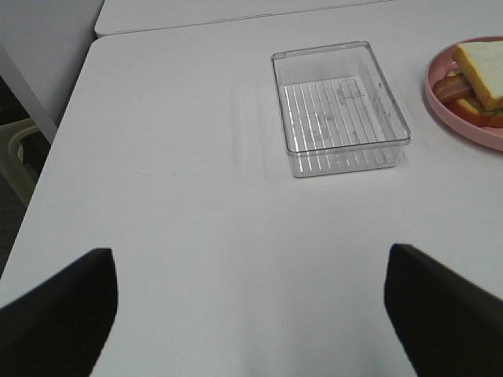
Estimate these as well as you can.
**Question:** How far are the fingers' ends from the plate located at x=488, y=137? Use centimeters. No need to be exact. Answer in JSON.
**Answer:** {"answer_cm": 41}

